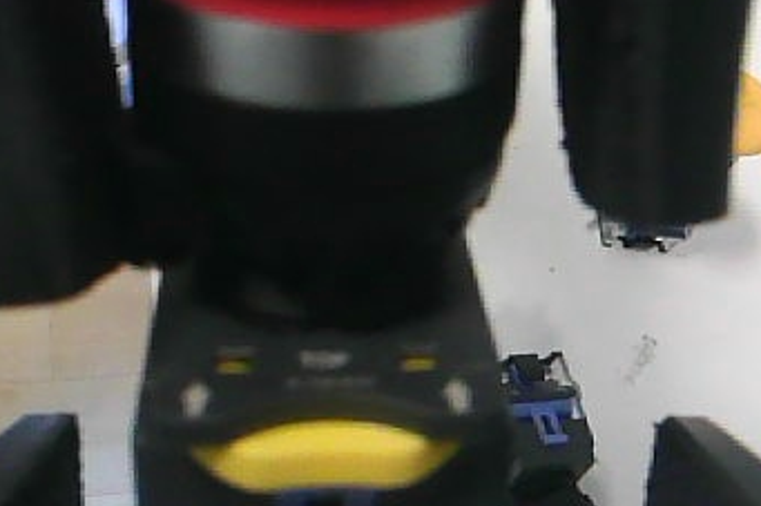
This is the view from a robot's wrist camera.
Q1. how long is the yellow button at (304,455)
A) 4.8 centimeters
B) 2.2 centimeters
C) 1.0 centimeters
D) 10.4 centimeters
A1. B) 2.2 centimeters

